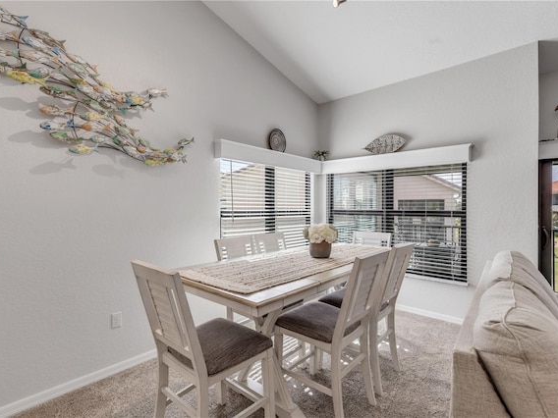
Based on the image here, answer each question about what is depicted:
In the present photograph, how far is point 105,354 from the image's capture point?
7.29ft

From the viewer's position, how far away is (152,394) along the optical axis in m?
1.99

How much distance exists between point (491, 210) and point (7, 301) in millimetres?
4084

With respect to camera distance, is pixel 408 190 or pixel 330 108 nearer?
pixel 408 190

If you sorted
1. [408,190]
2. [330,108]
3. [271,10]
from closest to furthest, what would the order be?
[271,10], [408,190], [330,108]

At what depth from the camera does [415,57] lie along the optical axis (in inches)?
124

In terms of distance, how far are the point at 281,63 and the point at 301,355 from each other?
3230mm

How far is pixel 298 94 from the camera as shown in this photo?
4.07m

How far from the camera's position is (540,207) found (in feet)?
9.94

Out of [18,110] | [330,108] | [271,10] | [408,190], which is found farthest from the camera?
[330,108]

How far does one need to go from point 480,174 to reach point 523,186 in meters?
0.37

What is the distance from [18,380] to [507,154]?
171 inches

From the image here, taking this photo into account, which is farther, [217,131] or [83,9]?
[217,131]

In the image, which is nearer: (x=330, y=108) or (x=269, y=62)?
(x=269, y=62)

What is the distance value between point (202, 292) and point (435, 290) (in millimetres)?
2869

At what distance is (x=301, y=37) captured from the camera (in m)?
3.14

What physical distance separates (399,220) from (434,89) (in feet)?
5.08

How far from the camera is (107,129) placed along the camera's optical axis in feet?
7.11

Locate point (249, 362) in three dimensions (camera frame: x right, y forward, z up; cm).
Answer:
(-15, 148, -77)

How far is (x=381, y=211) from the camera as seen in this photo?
3819 millimetres

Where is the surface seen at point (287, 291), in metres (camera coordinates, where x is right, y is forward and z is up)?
(0.04, 1.53, -0.43)

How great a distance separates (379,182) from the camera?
383 centimetres

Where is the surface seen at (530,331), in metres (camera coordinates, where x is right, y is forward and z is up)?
(0.69, 0.83, -0.34)
